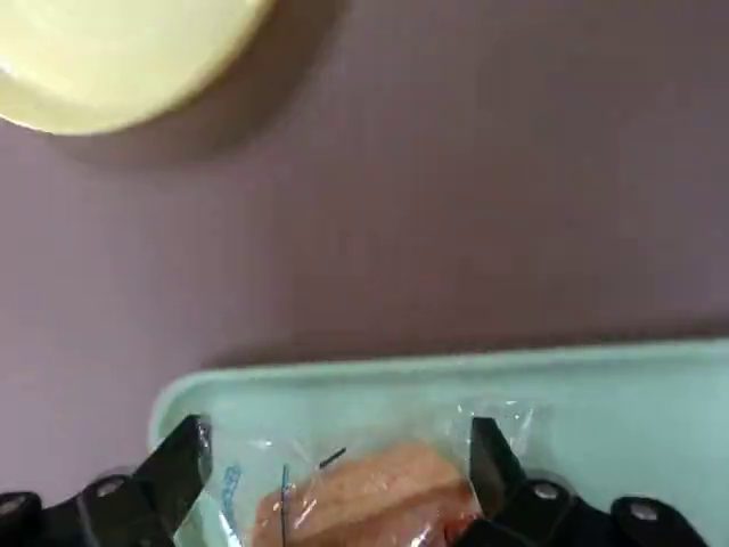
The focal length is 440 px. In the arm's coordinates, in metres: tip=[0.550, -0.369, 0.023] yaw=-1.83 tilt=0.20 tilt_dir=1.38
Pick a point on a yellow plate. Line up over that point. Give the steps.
Yellow plate: at (89, 67)
Going straight down, the gripper lands at: (358, 397)
Offset right in the image ≈ -0.113 m
Offset up in the image ≈ 0.133 m
Image right, in the arm's axes = (cos(yaw), sin(yaw)) = (cos(-1.83), sin(-1.83)) = (-0.256, -0.967)
Image up, in the arm's axes = (-sin(yaw), cos(yaw)) = (0.967, -0.256)
Move = offset right × image right + offset up × image up = -0.113 × (-0.256, -0.967) + 0.133 × (0.967, -0.256) = (0.158, 0.075) m
Goal = tip + move = (0.550, -0.369) + (0.158, 0.075) = (0.708, -0.294) m
Length of the move = √(0.158² + 0.075²) = 0.175 m
Lined up to begin with (within 0.02 m)? 0.175 ≥ 0.02, so no
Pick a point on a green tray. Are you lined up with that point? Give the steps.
Green tray: at (631, 422)
Going straight down, the gripper lands at: (358, 397)
Offset right in the image ≈ 0.101 m
Offset up in the image ≈ -0.001 m
Image right, in the arm's axes = (cos(yaw), sin(yaw)) = (cos(-1.83), sin(-1.83)) = (-0.256, -0.967)
Image up, in the arm's axes = (-sin(yaw), cos(yaw)) = (0.967, -0.256)
Move = offset right × image right + offset up × image up = 0.101 × (-0.256, -0.967) + (-0.001) × (0.967, -0.256) = (-0.027, -0.097) m
Goal = tip + move = (0.550, -0.369) + (-0.027, -0.097) = (0.523, -0.466) m
Length of the move = √((-0.027)² + (-0.097)²) = 0.101 m
Lined up (within 0.02 m)? 0.101 ≥ 0.02, so no
